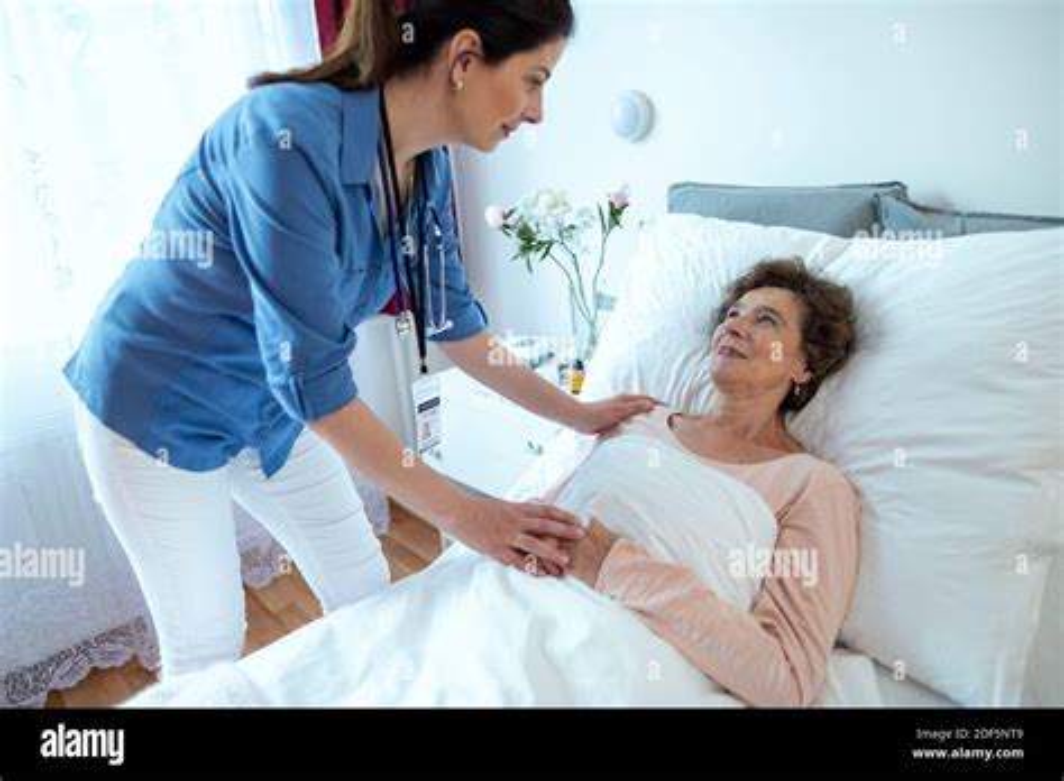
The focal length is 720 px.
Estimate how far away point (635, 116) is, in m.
1.78
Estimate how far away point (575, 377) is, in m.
1.72
